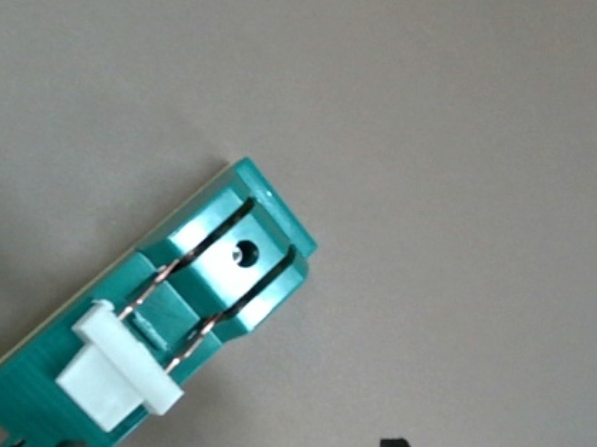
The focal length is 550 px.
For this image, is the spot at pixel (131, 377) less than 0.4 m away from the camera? Yes.
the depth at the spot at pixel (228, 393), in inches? 8.5
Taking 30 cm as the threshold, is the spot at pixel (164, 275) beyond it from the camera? No.
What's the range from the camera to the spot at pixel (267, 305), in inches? 6.8
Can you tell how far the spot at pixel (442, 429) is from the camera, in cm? 25.4
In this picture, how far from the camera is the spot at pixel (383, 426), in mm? 242
